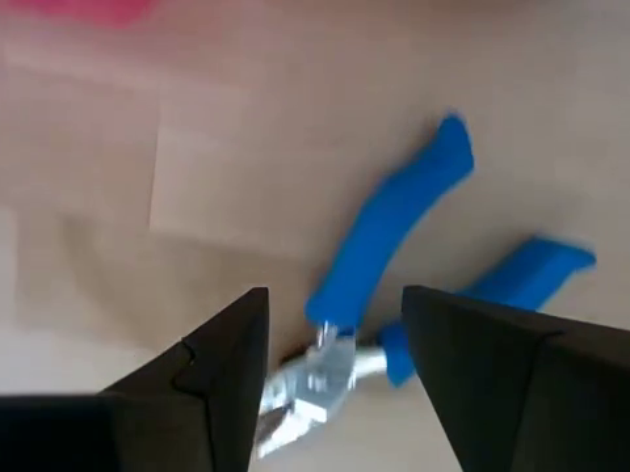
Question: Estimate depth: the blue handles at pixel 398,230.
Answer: 139 millimeters

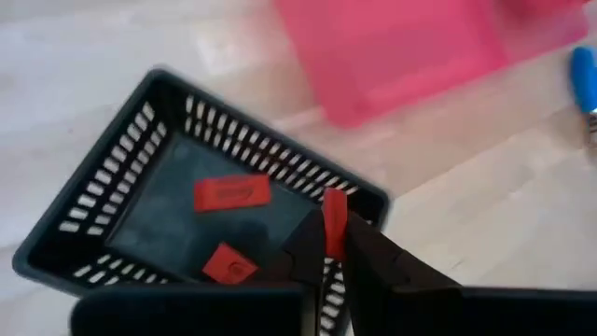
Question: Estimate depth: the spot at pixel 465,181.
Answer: 278 millimeters

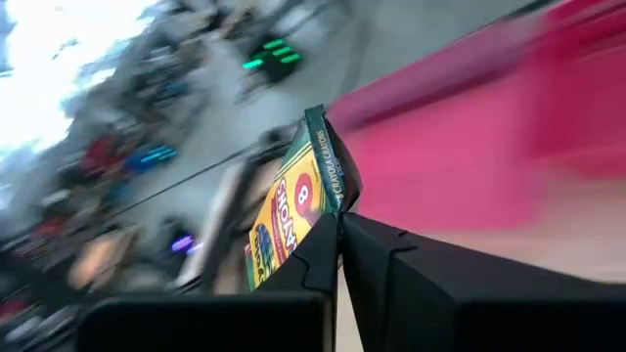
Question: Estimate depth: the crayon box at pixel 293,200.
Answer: 135 millimeters

